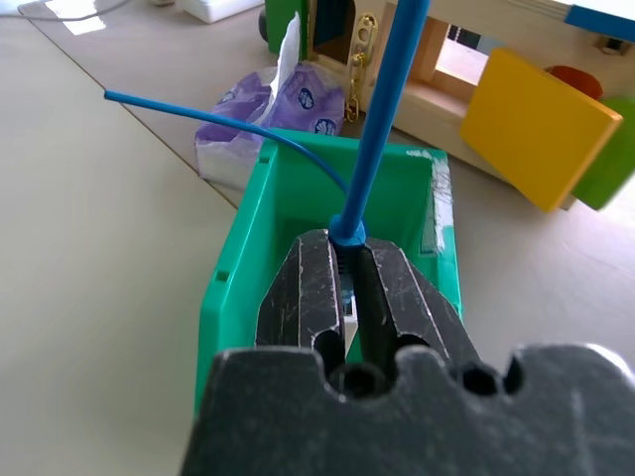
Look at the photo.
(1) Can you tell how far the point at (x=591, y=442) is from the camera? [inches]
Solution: It's about 1.9 inches away.
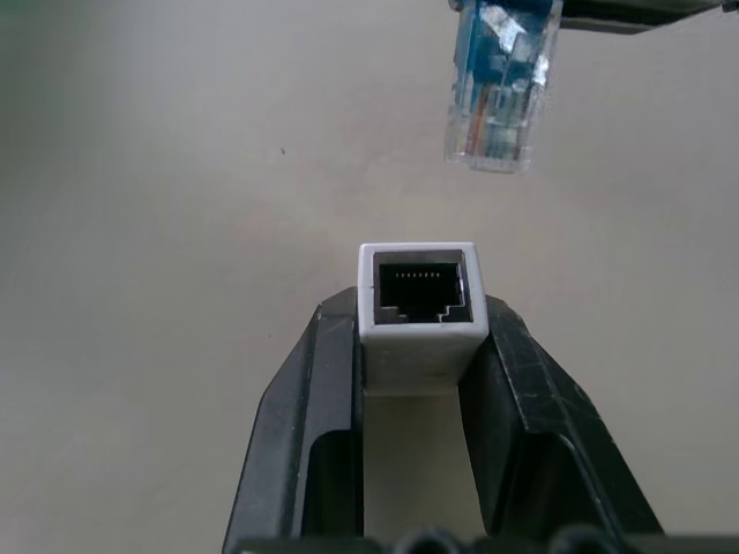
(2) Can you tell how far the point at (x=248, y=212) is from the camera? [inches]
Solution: It's about 4.8 inches away.
